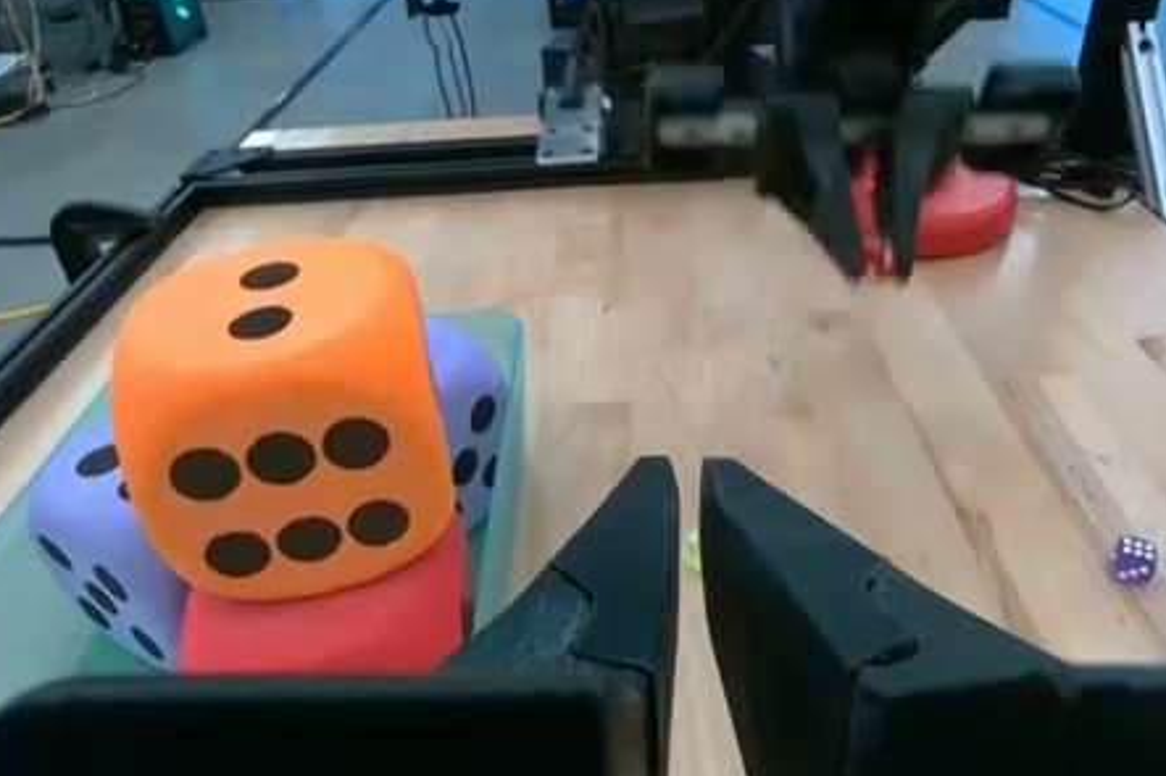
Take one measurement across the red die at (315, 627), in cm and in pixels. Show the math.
True span: about 8.1 cm
Opposite edges: (181, 665), (468, 584)
Span in pixels = sqrt((468 - 181)^2 + (665 - 584)^2) = 298 px
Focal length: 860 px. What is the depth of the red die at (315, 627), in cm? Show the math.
Depth = focal length * true span / span in pixels = 860 * 8.1 / 298 = 23.4 cm
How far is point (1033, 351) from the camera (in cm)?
46.7
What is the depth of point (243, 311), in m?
0.23
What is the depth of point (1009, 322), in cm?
49.3
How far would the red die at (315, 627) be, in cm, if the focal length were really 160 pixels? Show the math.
Depth = focal length * true span / span in pixels = 160 * 8.1 / 298 = 4.3 cm
